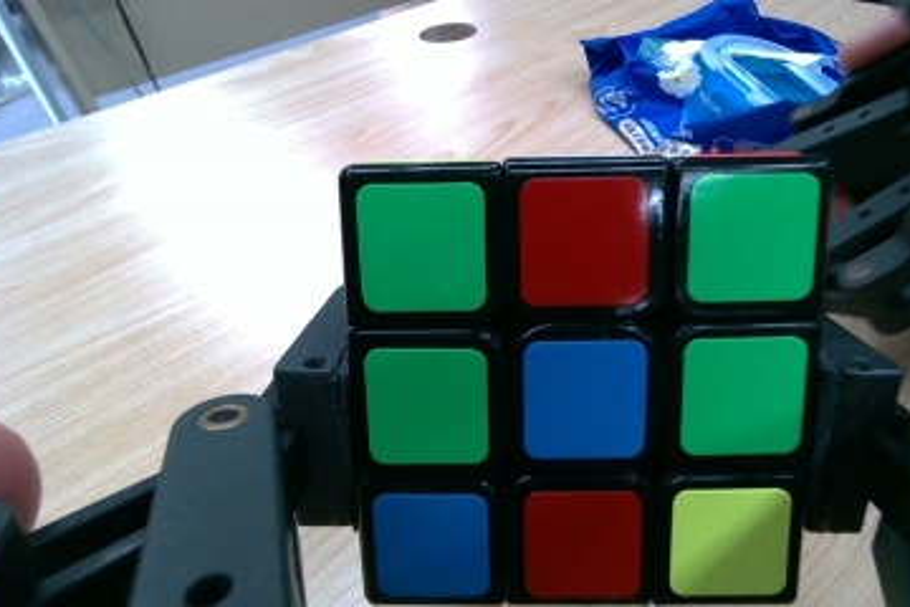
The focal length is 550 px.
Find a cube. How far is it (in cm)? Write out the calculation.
Position in the image: (582, 380)
Edges: (350, 380), (815, 380)
Apparent span = 815 - 350 = 465 px
Physical span ≈ 6.2 cm
Distance = focal length · physical span / apparent span = 550 · 6.2 / 465 = 7.3 cm
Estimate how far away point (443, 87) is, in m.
0.374
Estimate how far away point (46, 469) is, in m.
0.175
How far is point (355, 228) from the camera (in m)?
0.072
